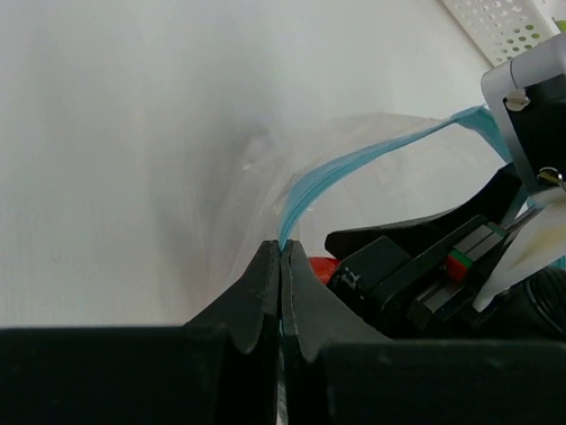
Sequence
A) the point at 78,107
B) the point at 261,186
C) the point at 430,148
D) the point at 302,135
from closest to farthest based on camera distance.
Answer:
the point at 78,107, the point at 261,186, the point at 302,135, the point at 430,148

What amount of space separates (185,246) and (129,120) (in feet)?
0.272

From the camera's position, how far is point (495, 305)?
0.133m

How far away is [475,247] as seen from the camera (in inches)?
5.24

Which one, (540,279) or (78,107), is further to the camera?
(78,107)

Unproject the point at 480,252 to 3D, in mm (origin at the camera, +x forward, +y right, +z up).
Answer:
(132, 59, -12)

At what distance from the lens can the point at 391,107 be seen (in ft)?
1.244

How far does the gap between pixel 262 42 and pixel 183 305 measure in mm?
188

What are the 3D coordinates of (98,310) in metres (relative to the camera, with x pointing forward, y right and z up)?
(0.244, -0.103, -0.055)

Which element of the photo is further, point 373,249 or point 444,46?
point 444,46

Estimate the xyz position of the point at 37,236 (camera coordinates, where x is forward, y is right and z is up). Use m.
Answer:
(0.228, -0.129, -0.013)

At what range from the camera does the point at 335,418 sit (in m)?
0.032

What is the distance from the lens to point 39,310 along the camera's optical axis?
0.228 m

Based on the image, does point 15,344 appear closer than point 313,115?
Yes

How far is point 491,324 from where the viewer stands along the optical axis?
0.441 ft

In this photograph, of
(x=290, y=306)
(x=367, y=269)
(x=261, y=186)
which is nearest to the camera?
(x=290, y=306)

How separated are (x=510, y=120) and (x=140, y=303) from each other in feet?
0.711

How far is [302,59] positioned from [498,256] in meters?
0.240

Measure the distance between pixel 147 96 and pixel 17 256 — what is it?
0.115 m

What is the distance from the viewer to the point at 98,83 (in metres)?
0.247

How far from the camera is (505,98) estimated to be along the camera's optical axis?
0.111 metres

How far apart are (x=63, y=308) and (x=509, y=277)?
21.5 centimetres

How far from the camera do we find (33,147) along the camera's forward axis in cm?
22.8
